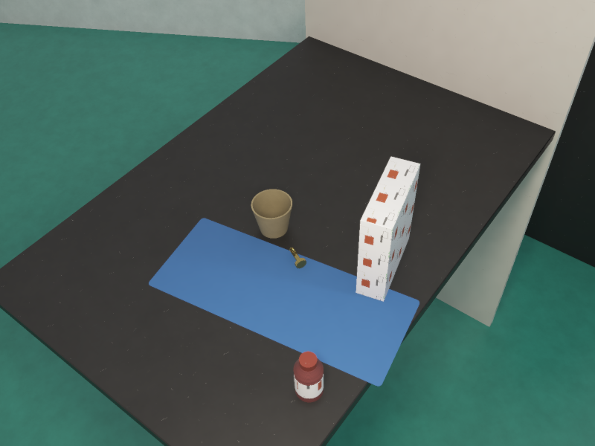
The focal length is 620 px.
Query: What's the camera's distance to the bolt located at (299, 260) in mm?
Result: 1260 millimetres
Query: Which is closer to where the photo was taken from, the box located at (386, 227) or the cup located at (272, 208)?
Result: the box
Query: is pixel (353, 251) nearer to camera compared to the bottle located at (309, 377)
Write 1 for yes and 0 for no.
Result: 0
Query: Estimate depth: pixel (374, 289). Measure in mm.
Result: 1197 millimetres
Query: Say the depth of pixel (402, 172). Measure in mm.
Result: 1143 millimetres
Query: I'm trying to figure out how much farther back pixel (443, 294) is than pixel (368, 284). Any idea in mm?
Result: 1045 millimetres
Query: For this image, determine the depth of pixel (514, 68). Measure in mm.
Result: 1496 millimetres
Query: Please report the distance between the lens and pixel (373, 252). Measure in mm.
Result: 1118 millimetres
